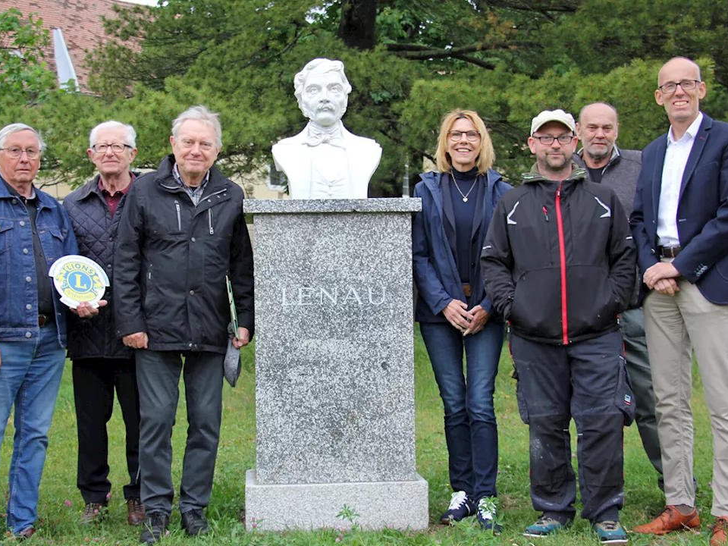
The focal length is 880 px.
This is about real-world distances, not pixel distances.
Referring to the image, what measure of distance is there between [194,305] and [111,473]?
2517mm

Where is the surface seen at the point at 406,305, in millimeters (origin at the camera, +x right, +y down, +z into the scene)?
(204, 157, 4318)

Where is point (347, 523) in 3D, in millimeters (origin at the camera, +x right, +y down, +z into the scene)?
(-79, 1201, 4238)

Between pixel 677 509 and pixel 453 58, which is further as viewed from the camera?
pixel 453 58

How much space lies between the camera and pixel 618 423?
4048 millimetres

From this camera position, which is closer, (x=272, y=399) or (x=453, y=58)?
(x=272, y=399)

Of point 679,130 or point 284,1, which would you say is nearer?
point 679,130

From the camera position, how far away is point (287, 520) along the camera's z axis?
13.8 feet

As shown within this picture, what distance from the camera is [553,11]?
11531 millimetres

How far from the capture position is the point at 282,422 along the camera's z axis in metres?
4.24

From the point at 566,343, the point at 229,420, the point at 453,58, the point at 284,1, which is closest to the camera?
the point at 566,343

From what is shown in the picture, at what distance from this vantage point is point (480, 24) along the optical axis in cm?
1185

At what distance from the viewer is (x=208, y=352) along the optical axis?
417cm

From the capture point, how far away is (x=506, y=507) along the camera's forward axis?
4.90 m

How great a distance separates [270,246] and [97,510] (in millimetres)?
1614

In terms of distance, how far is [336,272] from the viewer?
4275 millimetres

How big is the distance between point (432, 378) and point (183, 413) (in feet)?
9.77

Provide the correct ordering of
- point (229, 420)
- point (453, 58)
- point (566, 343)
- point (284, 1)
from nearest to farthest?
point (566, 343)
point (229, 420)
point (284, 1)
point (453, 58)

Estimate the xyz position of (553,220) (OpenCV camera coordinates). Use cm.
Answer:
(87, -24, 410)

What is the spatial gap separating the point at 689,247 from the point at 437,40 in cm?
1213

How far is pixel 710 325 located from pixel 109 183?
2.99m

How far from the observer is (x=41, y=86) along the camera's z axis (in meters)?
12.1

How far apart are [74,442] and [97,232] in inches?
133
